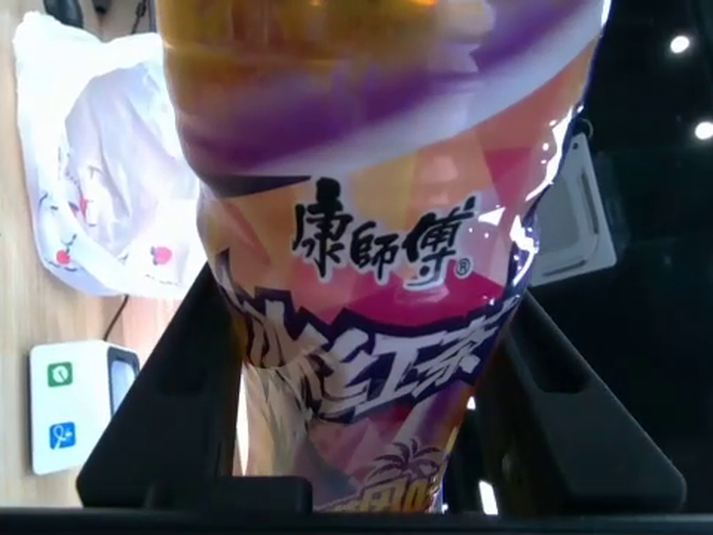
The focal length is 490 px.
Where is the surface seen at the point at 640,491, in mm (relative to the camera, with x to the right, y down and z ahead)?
(37, 30, 67)

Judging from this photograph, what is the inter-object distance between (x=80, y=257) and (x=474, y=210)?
1.524 ft

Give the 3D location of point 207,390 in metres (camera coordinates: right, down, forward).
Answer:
(-0.025, 0.020, 0.078)

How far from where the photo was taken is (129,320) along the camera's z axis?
760mm

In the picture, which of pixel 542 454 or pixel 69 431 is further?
pixel 69 431

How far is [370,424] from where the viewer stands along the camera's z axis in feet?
0.288

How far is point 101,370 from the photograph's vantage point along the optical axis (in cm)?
37.8

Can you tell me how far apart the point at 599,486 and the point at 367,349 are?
3.6 cm

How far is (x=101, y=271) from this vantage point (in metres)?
0.459

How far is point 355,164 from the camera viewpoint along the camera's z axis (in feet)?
0.200

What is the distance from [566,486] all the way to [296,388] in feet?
0.142

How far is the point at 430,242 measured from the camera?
6.9cm

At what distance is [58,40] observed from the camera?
42.4cm

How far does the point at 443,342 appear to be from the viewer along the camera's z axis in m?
0.079

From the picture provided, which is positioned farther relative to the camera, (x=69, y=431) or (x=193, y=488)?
(x=69, y=431)

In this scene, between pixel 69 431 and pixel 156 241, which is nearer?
pixel 69 431
